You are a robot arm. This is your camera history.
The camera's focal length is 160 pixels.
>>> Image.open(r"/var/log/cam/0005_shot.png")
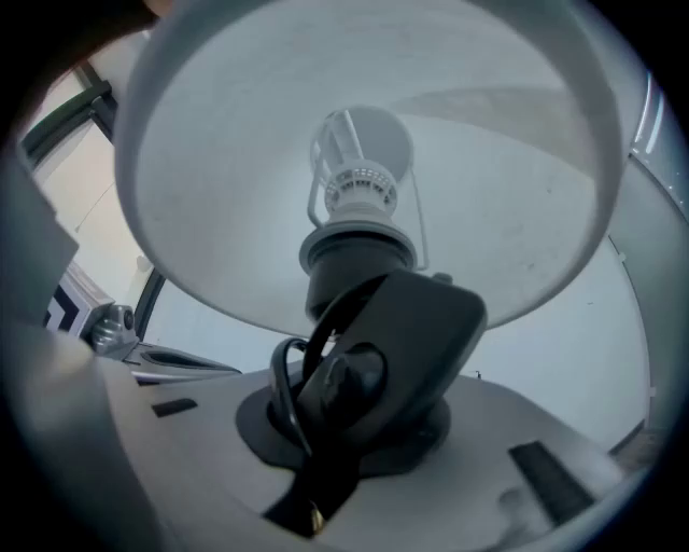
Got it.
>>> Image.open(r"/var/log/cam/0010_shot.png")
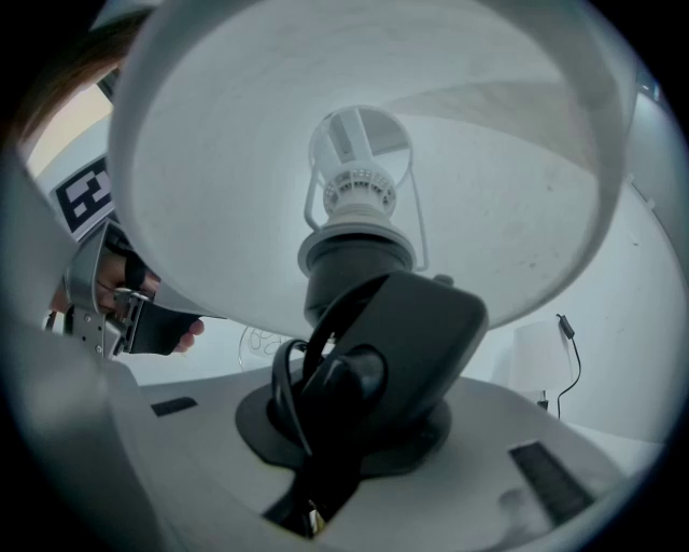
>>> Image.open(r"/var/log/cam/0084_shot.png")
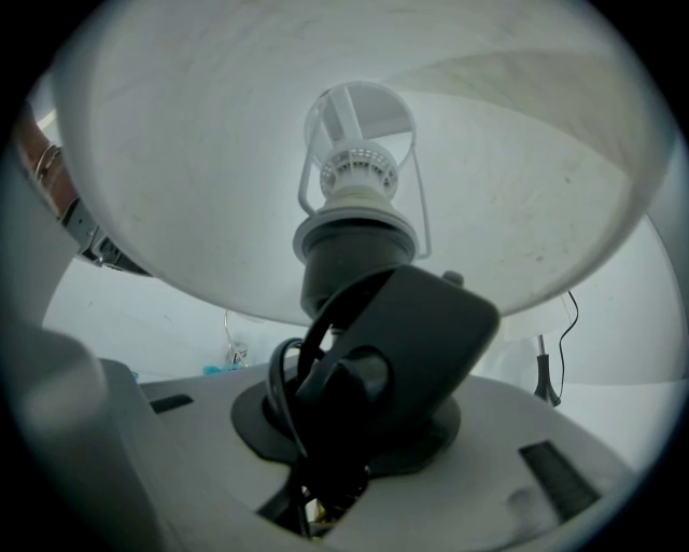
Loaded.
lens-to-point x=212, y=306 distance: 0.526 metres
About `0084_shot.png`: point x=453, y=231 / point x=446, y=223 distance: 0.048 metres
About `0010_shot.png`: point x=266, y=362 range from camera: 0.695 metres
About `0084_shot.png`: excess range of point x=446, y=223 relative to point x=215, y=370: 0.168 metres
